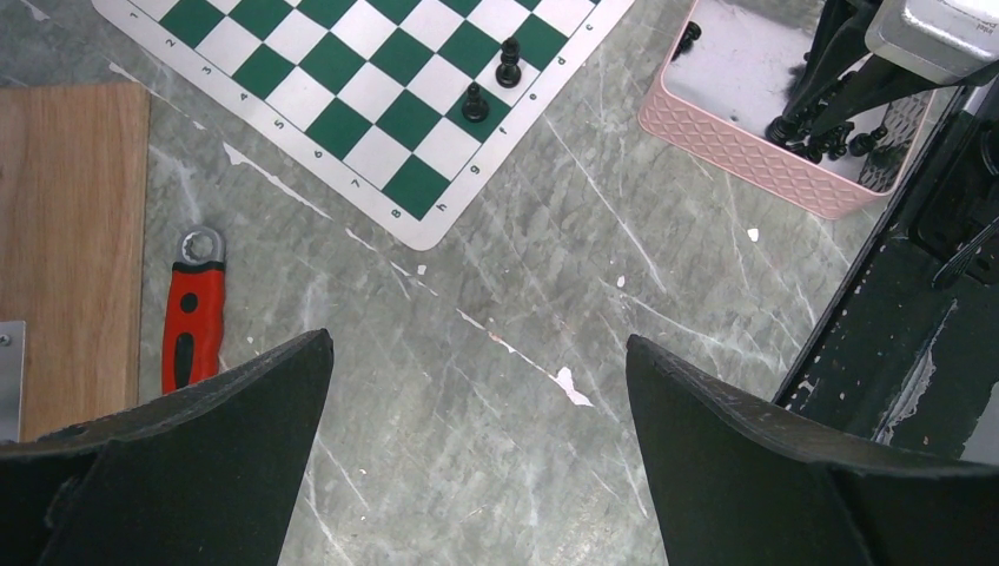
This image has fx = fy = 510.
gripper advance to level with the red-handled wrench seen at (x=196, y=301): 5 in
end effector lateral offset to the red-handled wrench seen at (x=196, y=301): left 8 in
